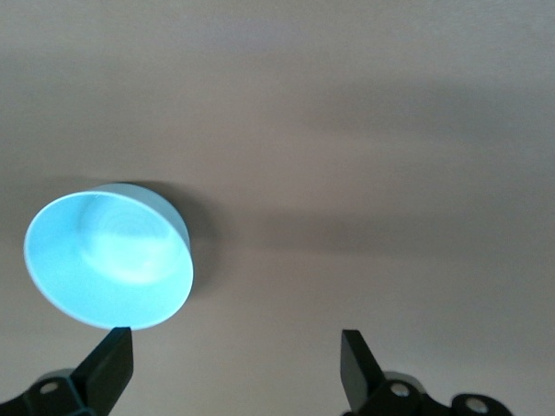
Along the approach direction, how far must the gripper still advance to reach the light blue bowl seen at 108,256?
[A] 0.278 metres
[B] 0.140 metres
[B] 0.140 metres
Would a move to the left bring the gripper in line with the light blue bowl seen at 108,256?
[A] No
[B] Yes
[B] Yes
